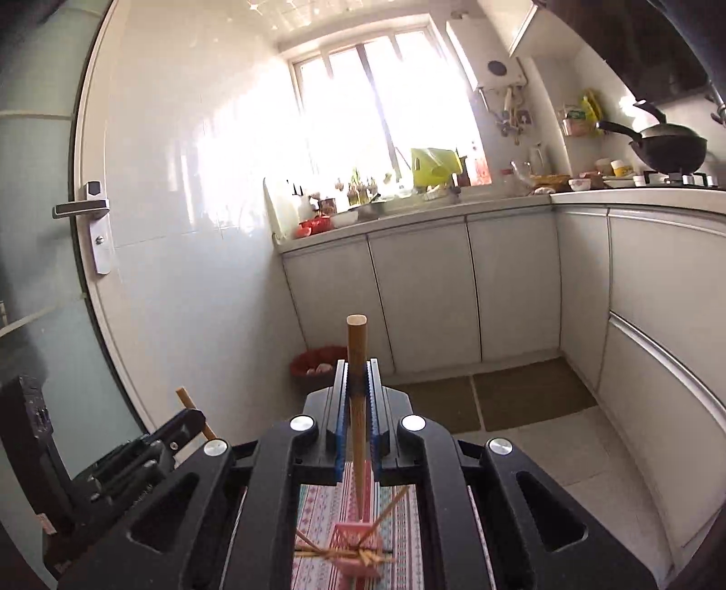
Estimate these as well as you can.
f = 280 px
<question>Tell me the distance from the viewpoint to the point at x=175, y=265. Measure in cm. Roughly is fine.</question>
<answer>About 63 cm from the camera.</answer>
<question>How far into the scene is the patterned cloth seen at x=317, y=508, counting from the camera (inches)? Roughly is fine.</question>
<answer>18 in or so.</answer>
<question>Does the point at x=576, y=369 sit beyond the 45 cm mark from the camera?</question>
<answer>Yep</answer>
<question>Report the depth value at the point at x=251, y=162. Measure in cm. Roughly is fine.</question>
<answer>Its depth is about 103 cm.</answer>
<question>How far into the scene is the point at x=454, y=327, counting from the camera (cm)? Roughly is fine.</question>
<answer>That's 113 cm.</answer>
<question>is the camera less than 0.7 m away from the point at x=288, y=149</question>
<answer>Nope</answer>
